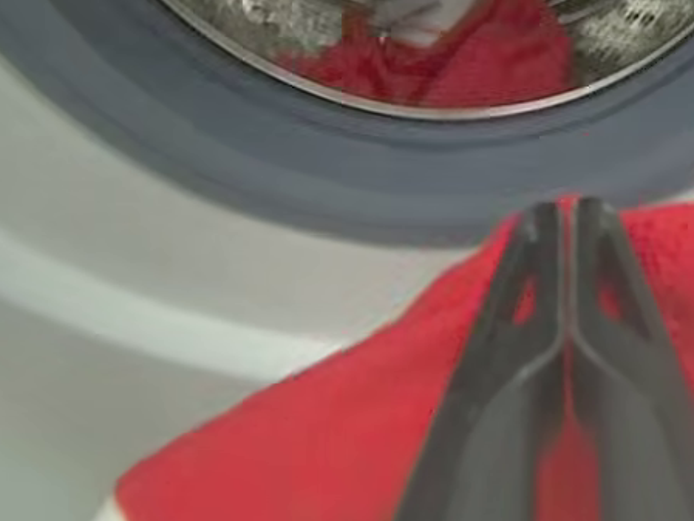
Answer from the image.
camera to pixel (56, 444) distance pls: 45.4 cm.
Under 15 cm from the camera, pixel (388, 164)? No.
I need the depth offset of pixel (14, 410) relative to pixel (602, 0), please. -18.1 cm.
